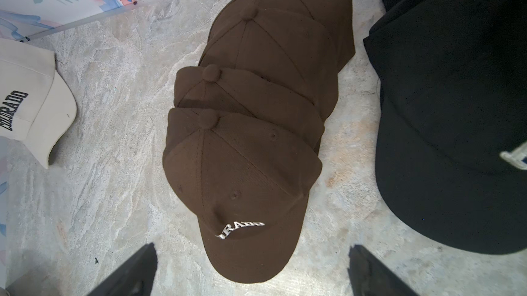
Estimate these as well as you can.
(1) Should the hand be moved left or right to match up with the fabric at pixel (464,46)?
Solution: right
(2) How far to the side of the end effector does the brown cap at pixel (243,171) lie, in mm?
Solution: left 11 mm
(3) How much more forward travel do the fingers need to be level with the brown cap at pixel (243,171), in mm?
Solution: 72 mm
(4) Is the fabric at pixel (464,46) still farther away than 300 mm along the line the tool tip is pointing? True or false?
Solution: false
